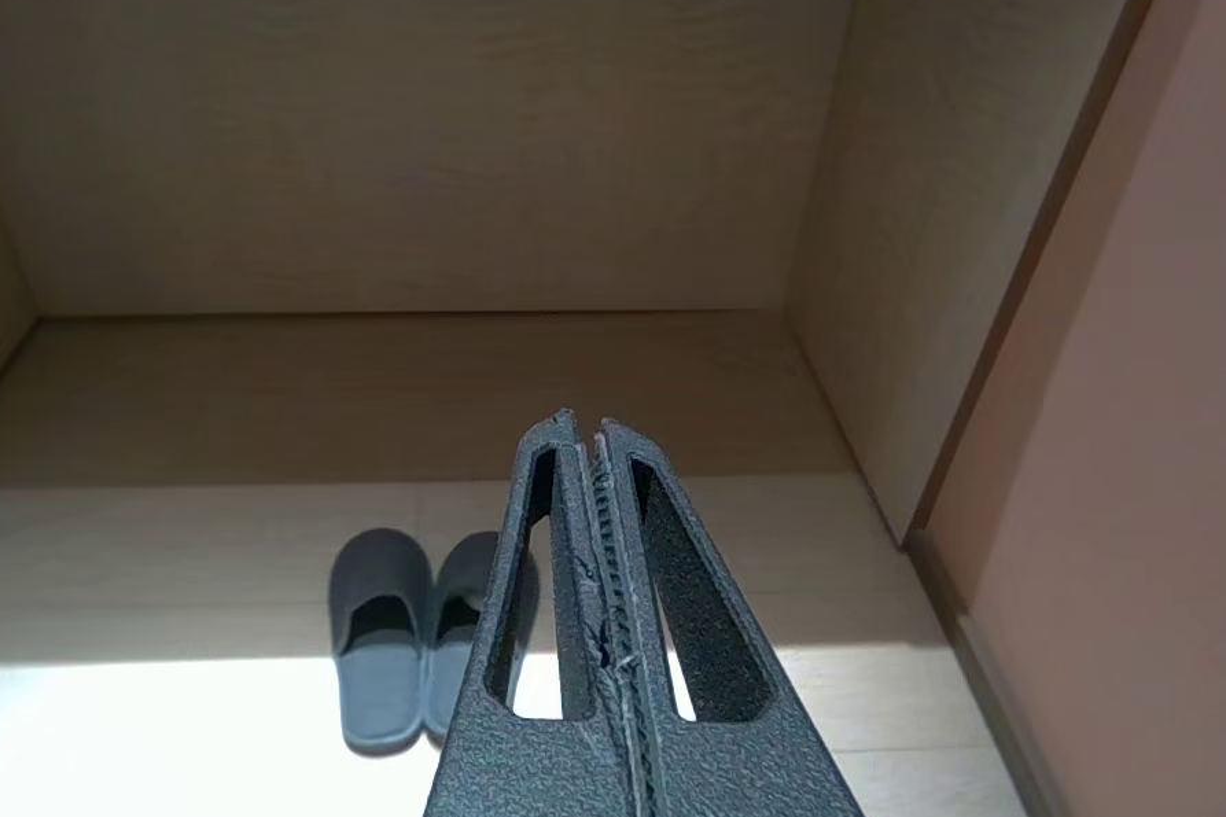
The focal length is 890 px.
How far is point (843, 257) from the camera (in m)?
1.150
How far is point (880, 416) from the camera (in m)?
1.045
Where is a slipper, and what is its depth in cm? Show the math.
Position in the image: (379, 582)
Edge pixels: (332, 641), (418, 641)
Span in pixels = 418 - 332 = 86 px
Real span ≈ 8.5 cm
Distance from the camera = focal length · real span / span in pixels = 890 · 8.5 / 86 = 88.0 cm
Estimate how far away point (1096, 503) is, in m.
0.698
